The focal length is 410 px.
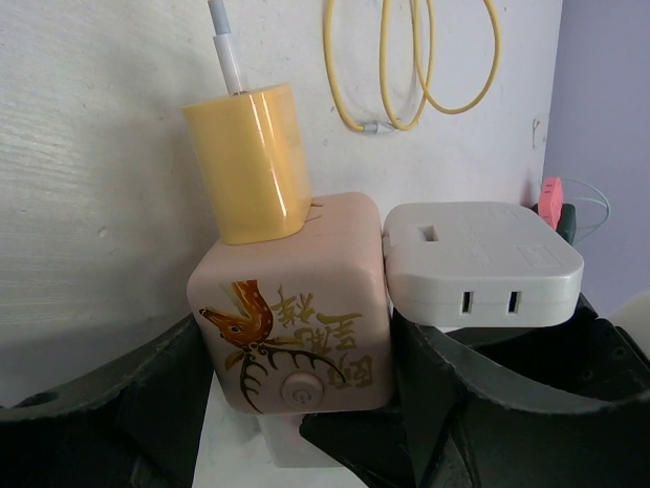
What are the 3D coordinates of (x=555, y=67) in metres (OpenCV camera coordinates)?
(0.407, -0.311, 0.711)

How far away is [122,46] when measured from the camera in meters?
0.132

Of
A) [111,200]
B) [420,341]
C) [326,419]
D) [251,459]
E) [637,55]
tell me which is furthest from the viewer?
[637,55]

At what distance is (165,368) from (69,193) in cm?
6.5

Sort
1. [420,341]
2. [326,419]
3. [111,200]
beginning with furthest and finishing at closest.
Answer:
[326,419], [111,200], [420,341]

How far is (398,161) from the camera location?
27.8cm

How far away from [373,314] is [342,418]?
0.061 metres

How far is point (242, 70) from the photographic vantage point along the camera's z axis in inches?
6.70

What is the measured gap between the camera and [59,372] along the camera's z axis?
0.125 meters

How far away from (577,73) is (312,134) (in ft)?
2.282

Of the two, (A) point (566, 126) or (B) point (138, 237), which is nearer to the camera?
(B) point (138, 237)

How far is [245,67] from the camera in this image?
0.171m

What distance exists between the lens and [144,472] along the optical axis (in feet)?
0.282

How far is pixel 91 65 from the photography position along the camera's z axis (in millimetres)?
125

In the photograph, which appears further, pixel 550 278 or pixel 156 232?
pixel 156 232

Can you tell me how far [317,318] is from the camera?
11.6cm

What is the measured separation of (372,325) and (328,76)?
0.148 metres

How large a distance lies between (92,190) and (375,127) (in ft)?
0.560

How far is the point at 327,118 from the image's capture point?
21.6 centimetres

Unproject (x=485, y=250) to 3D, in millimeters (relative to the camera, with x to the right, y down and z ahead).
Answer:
(49, 2, 123)

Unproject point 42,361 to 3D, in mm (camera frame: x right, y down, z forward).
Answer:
(-84, 35, 122)

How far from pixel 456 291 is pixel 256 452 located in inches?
5.51

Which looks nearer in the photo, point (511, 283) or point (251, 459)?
point (511, 283)
